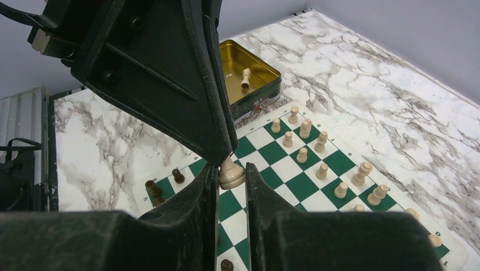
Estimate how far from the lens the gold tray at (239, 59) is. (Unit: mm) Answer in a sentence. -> The distance from the camera to the gold tray is 548 millimeters.
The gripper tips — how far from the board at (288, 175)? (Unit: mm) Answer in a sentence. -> From the end effector fingertips to the board it is 248 millimeters.
